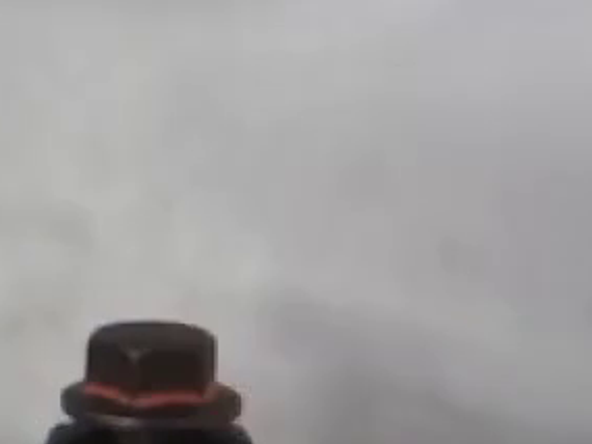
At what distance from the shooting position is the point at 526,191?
0.180 m

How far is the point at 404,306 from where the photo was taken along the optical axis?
7.09 inches

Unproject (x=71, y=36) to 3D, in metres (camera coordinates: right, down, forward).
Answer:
(-0.041, -0.034, 0.184)

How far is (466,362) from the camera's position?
17.9 centimetres

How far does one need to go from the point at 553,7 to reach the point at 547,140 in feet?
0.074

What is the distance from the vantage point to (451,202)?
18.0 centimetres

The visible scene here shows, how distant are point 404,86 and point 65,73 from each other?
0.200ft

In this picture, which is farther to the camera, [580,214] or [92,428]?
[580,214]

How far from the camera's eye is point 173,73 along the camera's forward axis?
0.183 metres

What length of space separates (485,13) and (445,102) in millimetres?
16

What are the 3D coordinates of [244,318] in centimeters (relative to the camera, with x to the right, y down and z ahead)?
(-0.9, 1.7, 18.1)

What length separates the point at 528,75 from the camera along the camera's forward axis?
181 mm

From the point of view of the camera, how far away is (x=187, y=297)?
18.2cm

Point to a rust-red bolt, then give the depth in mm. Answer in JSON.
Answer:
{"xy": [152, 376], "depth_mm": 112}

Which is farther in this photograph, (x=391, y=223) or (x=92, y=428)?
(x=391, y=223)

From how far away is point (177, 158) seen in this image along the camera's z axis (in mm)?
183
